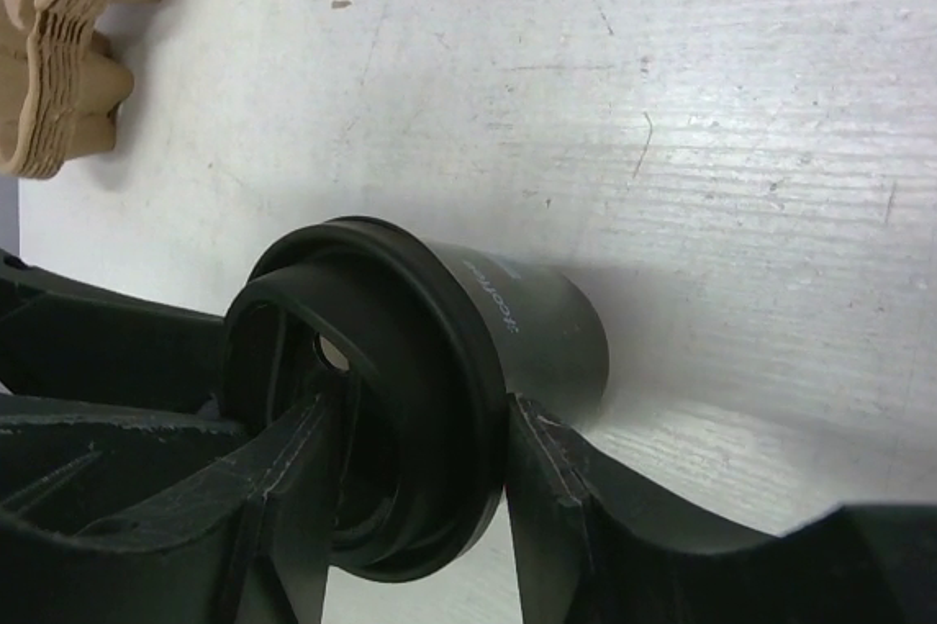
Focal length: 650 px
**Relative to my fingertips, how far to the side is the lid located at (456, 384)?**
right 0.3 inches

